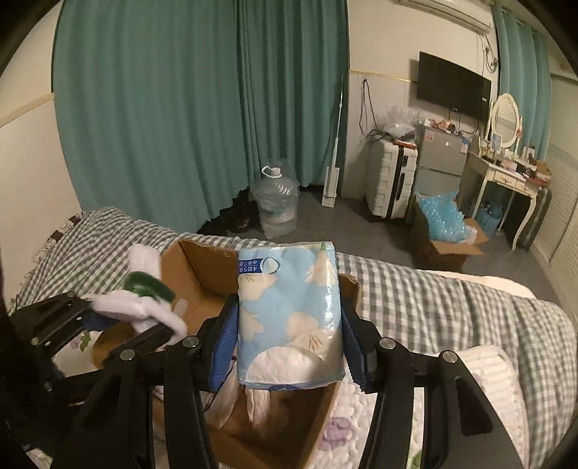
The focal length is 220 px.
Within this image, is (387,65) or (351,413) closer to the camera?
(351,413)

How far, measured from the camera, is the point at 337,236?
1.512 metres

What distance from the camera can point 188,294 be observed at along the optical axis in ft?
0.866

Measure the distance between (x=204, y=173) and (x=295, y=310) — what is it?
145.3 centimetres

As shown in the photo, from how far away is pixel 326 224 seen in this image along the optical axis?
1620mm

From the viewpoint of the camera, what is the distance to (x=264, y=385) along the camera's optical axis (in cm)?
8.7

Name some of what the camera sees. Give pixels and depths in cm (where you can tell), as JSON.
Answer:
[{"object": "dressing table", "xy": [505, 173]}, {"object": "checked cover", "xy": [433, 295], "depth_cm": 28.1}, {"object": "suitcase", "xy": [391, 180], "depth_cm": 137.4}, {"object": "light blue tissue pack", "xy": [289, 310], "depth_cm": 10.3}, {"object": "water jug", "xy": [276, 205]}]

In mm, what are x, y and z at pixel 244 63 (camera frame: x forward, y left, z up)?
(1361, 363, 1454)

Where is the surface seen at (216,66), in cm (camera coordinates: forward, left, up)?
(113.9, 50.4, 123.0)

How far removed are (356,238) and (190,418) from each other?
153.2 centimetres

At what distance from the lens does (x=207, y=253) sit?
23.9 cm

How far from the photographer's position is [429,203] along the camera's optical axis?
1172 mm

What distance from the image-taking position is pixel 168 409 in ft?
0.138

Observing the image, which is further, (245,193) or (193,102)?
(245,193)

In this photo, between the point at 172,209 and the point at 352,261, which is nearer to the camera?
the point at 352,261

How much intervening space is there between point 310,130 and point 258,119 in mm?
459

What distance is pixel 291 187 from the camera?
4.599ft

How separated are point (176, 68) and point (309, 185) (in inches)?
59.68
